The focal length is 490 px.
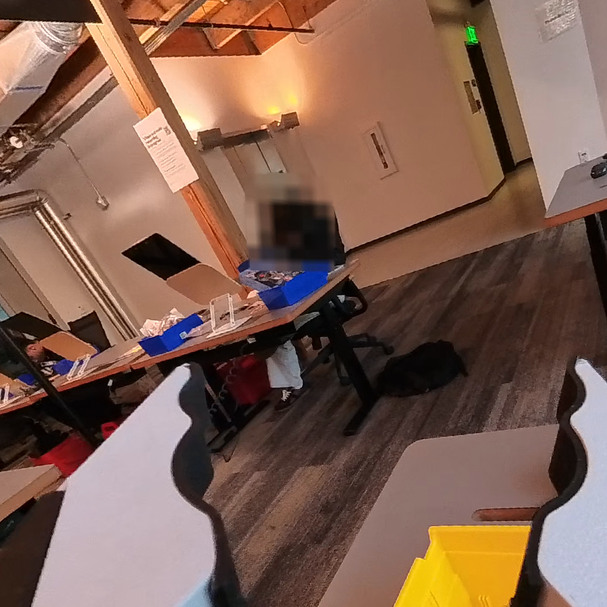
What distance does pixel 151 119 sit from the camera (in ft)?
11.554

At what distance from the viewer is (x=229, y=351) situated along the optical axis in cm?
257.4

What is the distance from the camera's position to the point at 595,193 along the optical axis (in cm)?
146.4

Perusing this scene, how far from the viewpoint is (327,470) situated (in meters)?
2.192

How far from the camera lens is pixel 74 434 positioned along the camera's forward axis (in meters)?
4.230

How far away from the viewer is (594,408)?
94 mm

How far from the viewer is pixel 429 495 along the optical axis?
0.583 metres

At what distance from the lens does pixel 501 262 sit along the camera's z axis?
3995 millimetres
